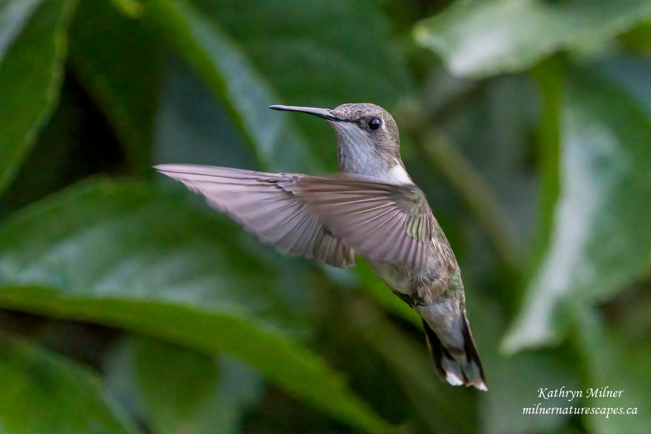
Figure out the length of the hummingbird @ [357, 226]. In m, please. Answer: ~0.090 meters.
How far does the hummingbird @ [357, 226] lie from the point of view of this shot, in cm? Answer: ~22.6 centimeters.
